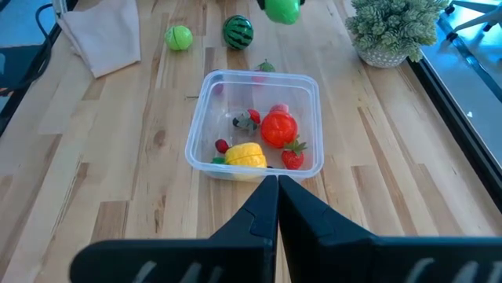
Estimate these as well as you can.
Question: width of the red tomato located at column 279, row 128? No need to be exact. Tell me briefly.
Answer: About 52 mm across.

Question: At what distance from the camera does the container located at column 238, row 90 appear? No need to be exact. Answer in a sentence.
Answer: The camera is 408 mm from the container located at column 238, row 90.

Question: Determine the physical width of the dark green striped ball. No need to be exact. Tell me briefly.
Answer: 57 mm or so.

